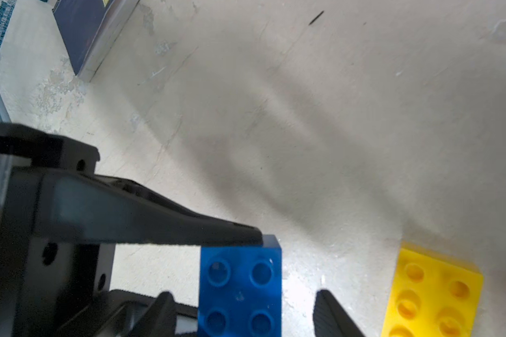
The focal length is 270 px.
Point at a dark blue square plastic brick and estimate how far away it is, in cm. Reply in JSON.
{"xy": [239, 307], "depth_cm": 10.4}
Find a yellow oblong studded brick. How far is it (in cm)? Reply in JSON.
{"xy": [437, 284], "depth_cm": 12.3}
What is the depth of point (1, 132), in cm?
9.4
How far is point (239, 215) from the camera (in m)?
0.20
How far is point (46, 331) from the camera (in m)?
0.10
